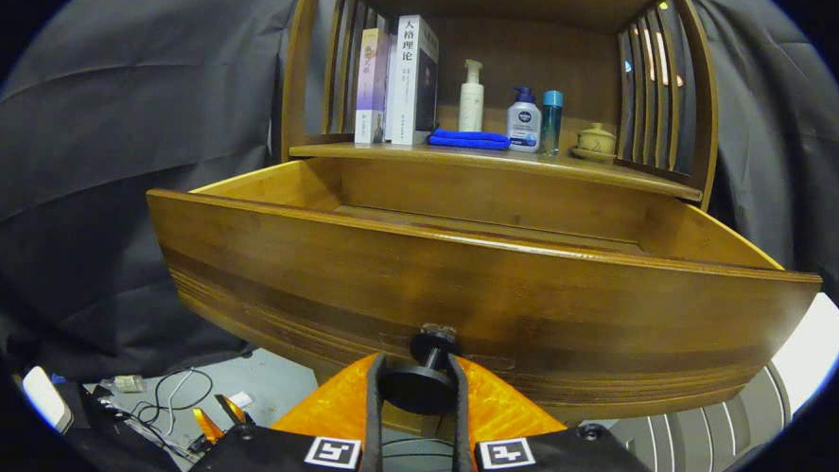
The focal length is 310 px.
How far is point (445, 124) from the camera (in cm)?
63.5
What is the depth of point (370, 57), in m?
0.422
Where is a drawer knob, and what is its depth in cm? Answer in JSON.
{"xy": [421, 375], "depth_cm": 11.0}
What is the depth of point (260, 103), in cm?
76.7
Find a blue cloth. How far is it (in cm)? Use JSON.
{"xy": [469, 139], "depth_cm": 48.4}
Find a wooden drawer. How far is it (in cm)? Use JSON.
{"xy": [473, 300], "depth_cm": 13.2}
